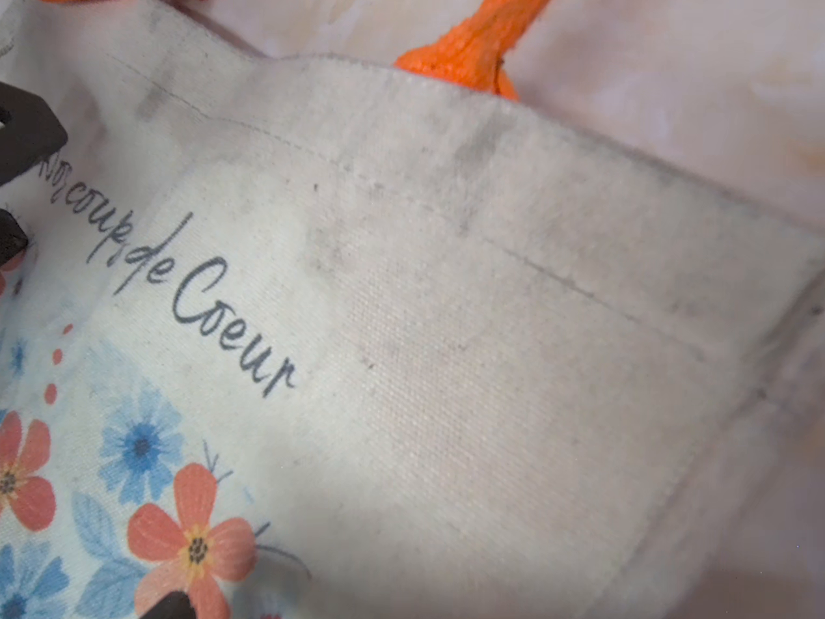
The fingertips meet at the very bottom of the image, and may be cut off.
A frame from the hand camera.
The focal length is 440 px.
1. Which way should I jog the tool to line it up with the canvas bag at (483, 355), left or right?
Right
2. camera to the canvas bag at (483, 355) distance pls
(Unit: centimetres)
9.0 cm
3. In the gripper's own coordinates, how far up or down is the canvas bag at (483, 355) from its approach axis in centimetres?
Up by 4.9 cm
